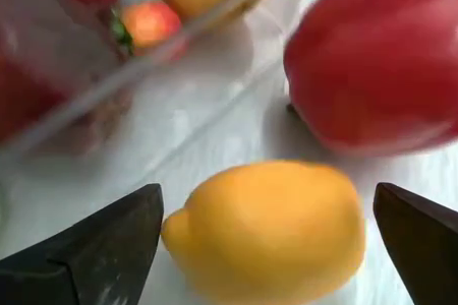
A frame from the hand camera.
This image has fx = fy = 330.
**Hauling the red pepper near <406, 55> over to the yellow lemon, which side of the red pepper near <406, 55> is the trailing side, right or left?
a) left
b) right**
b

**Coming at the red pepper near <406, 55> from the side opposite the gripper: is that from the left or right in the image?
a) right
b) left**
a

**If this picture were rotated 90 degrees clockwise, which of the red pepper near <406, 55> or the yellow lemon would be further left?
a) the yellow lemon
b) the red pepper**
a

